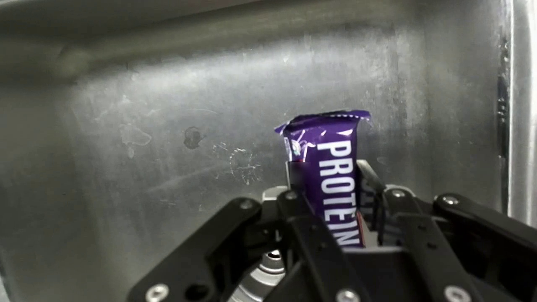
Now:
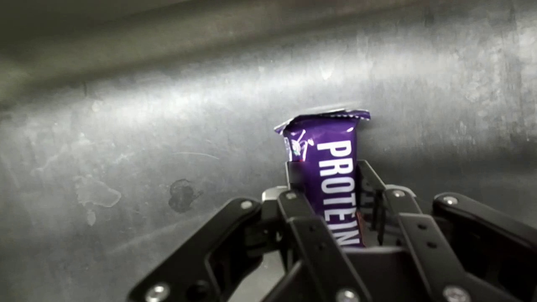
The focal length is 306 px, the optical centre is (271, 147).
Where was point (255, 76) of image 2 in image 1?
[241, 59]
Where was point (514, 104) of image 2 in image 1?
[395, 80]
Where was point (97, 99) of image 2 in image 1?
[135, 72]
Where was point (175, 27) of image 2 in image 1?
[188, 26]
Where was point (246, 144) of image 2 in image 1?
[234, 103]
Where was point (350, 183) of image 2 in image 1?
moved
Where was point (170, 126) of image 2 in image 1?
[185, 91]
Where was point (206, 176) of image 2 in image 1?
[208, 124]
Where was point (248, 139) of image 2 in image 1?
[235, 100]
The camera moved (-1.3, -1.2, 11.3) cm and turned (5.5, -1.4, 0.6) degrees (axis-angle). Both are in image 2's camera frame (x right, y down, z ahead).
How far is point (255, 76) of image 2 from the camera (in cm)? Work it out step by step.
In image 1: (241, 59)
Lens distortion: small
Without the rotation = (241, 59) rotated by (-5.5, 1.4, -0.6) degrees = (248, 90)
Parallax in y = 90 - 76 = 14 px
Pixels from centre = 90 - 147 = -57 px
Depth = (focal length × move down - pixels from centre × move ahead) / parallax = (306 × (-1.2) - (-57) × 11.3) / 14 = (-367.2 - (-644.1)) / 14 = 276.9 / 14 = 19.8 cm
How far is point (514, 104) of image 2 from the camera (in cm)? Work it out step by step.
In image 1: (395, 80)
Lens distortion: small
Without the rotation = (395, 80) rotated by (-5.5, 1.4, -0.6) degrees = (401, 108)
Parallax in x = 401 - 514 = -113 px
Pixels from centre = 401 - 271 = 130 px
Depth = (focal length × move right - pixels from centre × move ahead) / parallax = (306 × (-1.3) - 130 × 11.3) / (-113) = (-397.8 - 1469) / (-113) = -1866.8 / (-113) = 16.5 cm
